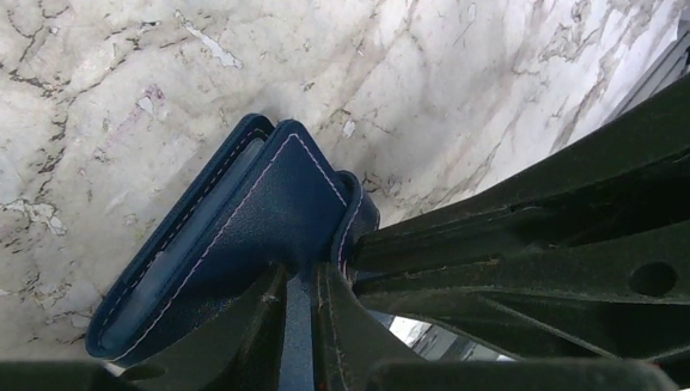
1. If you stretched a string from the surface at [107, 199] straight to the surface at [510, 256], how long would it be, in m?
About 0.102 m.
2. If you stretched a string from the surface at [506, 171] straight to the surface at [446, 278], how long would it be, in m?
About 0.178 m.
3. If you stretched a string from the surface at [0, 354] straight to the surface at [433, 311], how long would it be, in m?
About 0.115 m.
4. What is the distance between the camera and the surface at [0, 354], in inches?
About 4.3 in.
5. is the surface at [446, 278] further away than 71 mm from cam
Yes.
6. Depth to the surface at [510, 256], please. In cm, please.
About 13.9 cm.
